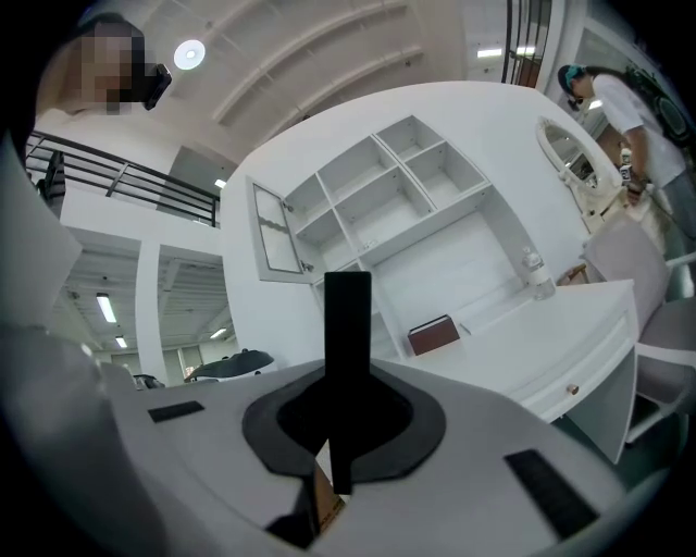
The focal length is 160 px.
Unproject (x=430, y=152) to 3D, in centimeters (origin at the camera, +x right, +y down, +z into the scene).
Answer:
(41.3, -63.9, 67.5)

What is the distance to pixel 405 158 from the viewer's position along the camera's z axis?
0.923 meters

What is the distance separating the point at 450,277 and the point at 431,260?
140 mm

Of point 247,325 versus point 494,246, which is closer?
point 494,246

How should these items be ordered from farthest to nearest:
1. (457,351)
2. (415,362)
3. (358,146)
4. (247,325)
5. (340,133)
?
(247,325) > (340,133) > (358,146) > (415,362) > (457,351)

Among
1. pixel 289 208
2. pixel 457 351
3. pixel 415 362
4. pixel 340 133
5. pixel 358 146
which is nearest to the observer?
pixel 457 351

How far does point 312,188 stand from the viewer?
1.007 meters

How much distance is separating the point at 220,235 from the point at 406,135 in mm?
2352

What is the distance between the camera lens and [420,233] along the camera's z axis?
0.763 m

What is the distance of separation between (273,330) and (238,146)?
3093 mm

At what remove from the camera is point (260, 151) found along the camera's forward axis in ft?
5.374

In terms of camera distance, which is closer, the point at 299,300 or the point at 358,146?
the point at 358,146

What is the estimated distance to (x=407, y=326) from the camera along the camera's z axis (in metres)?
0.854

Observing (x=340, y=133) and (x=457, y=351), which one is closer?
(x=457, y=351)

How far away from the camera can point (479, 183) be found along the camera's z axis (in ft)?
1.938

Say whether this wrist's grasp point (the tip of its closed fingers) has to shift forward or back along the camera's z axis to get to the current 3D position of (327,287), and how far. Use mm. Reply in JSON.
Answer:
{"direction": "back", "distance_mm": 21}

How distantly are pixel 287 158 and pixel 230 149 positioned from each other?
1901 mm

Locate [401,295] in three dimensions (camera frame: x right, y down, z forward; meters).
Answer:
(0.289, 0.100, 0.885)

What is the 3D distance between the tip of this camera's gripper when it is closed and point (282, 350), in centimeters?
136.4

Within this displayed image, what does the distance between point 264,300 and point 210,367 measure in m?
0.702

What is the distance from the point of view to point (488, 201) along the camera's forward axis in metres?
0.617

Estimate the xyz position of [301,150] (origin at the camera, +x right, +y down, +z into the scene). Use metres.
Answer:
(-0.452, -1.196, 1.294)

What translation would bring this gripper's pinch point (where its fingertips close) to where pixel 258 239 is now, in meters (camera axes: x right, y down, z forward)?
(-0.382, -0.212, 0.532)

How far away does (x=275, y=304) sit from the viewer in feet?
4.232

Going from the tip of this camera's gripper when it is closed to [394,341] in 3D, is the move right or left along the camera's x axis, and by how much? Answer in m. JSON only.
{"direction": "right", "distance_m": 0.192}

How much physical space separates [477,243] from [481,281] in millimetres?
205

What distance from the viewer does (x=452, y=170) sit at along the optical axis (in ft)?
2.387
